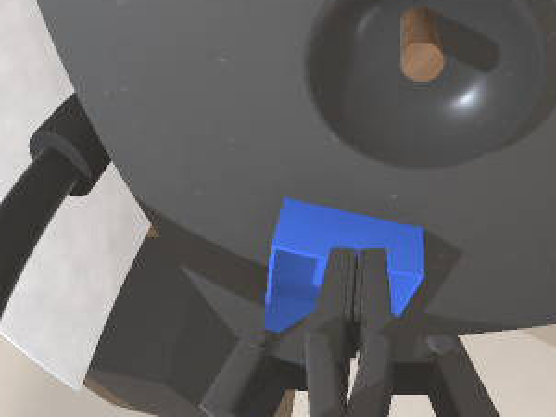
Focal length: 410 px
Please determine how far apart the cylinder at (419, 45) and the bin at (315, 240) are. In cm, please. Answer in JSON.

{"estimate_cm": 20.7}

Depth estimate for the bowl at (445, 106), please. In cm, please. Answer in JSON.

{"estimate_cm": 27.3}

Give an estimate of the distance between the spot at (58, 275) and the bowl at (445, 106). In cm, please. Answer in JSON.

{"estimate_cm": 67.9}

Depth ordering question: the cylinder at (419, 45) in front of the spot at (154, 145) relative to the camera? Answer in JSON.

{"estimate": true}

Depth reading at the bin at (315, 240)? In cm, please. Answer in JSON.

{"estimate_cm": 36.1}

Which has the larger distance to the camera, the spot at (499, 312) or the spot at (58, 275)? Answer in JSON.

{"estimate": "spot at (58, 275)"}

